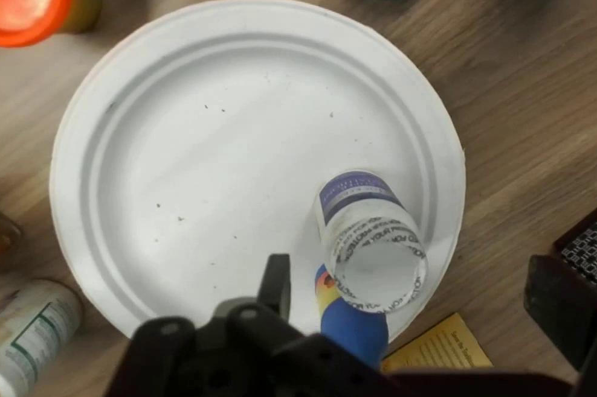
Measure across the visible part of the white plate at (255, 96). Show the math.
True span ≈ 21.0 cm
Opposite edges: (52, 165), (464, 168)
Span in the image = √((464 - 52)² + (168 - 165)²) = 412 px
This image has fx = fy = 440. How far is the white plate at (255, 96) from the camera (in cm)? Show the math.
Distance from the camera = focal length · true span / span in the image = 440 · 21.0 / 412 = 22.4 cm
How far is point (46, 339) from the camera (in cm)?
22.8
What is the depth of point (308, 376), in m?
0.086
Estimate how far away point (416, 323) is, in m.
0.295
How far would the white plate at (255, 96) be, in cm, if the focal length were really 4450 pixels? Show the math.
Distance from the camera = focal length · true span / span in the image = 4450 · 21.0 / 412 = 226.8 cm
